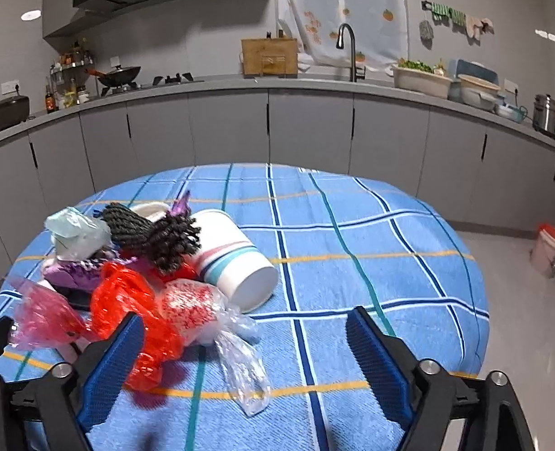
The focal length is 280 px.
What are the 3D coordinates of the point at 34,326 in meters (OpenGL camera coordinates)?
(-0.133, -0.056, -0.104)

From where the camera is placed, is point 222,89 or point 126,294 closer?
point 126,294

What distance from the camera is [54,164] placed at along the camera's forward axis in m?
1.252

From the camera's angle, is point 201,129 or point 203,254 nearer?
point 203,254

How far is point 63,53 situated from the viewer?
1.528 m

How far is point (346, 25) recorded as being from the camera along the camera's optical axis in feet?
4.460

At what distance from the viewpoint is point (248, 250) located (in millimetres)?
238

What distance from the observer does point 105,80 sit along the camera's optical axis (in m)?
1.417

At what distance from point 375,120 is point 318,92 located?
1.033 feet

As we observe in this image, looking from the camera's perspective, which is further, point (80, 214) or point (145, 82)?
point (145, 82)

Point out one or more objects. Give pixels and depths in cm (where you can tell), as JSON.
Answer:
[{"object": "blue checked cloth", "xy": [382, 257], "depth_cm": 30.6}, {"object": "tipped striped paper cup", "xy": [237, 261], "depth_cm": 22.6}, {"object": "white bucket", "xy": [548, 250]}, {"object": "pale green bag", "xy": [76, 232], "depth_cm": 18.8}, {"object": "red plastic bag", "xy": [128, 297], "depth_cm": 15.1}, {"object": "clear bag", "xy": [242, 361]}]

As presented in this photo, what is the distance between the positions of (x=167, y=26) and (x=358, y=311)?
225.7 centimetres

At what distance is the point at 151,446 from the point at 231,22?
2.122 m

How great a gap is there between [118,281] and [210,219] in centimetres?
11.5

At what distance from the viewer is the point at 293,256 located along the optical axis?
0.314 metres

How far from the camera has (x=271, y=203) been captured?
42.7cm

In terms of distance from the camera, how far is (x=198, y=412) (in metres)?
0.147

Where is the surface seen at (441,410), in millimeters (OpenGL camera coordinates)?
(45, -47, -52)
